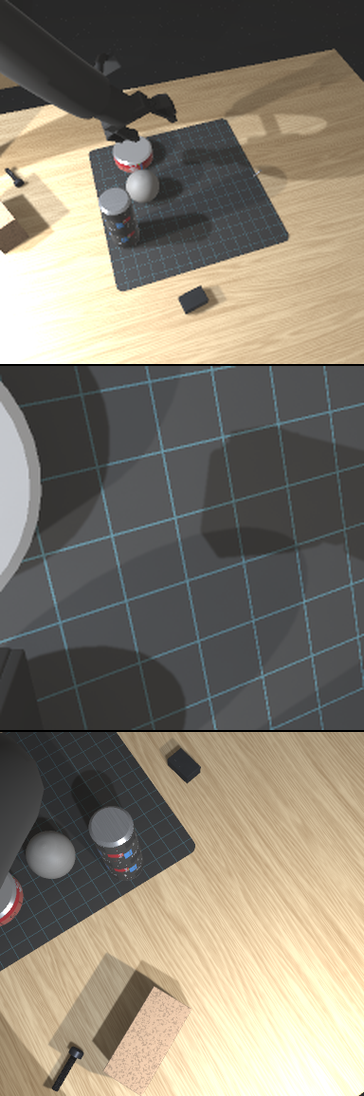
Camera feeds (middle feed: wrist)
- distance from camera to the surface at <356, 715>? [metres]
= 0.302
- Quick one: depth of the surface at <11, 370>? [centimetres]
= 21.8
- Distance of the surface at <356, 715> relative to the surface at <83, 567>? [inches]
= 5.6
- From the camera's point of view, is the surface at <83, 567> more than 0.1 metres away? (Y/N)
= Y.
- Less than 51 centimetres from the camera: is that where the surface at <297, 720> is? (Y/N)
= Y.
